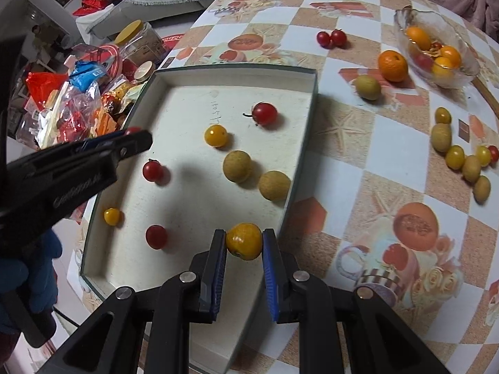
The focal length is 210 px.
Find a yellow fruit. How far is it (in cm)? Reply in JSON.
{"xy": [243, 241], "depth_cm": 11.1}
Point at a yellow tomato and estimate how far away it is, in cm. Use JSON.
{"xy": [216, 135], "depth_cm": 19.5}
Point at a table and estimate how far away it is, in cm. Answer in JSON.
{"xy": [369, 161], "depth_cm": 16.4}
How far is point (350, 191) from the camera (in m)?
0.164
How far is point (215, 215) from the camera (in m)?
0.192
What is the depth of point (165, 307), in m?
0.060
